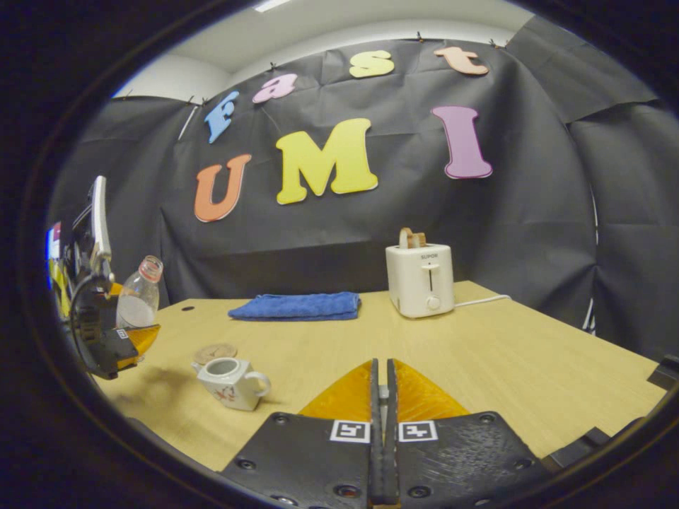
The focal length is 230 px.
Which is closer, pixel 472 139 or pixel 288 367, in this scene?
pixel 288 367

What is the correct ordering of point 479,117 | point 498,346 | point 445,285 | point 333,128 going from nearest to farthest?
point 498,346 → point 445,285 → point 479,117 → point 333,128

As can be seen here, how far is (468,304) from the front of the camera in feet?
1.56

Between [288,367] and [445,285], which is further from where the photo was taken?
[445,285]

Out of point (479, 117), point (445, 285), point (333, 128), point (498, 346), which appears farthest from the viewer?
point (333, 128)

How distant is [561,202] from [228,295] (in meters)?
1.31

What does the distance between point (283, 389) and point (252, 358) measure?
130mm

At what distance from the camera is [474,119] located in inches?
21.37

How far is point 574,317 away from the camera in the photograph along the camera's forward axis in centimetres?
44.5

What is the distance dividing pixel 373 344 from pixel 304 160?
2.368 ft

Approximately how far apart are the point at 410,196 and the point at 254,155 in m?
0.68

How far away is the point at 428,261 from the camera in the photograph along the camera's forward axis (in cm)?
44.0

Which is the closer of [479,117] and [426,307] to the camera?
[426,307]

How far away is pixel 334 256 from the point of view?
2.431 ft

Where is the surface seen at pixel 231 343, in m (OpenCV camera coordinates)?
(-0.240, 0.207, 0.410)

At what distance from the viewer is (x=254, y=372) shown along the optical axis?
0.653ft

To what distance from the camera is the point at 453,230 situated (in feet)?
2.11

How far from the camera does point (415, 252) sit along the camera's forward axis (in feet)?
1.47

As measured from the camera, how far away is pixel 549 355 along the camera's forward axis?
17.8 centimetres

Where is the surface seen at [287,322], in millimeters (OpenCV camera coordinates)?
(-136, 190, 535)

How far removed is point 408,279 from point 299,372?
0.982 ft

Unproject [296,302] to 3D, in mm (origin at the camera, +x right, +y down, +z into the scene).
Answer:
(-123, 150, 612)

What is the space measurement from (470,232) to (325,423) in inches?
28.34
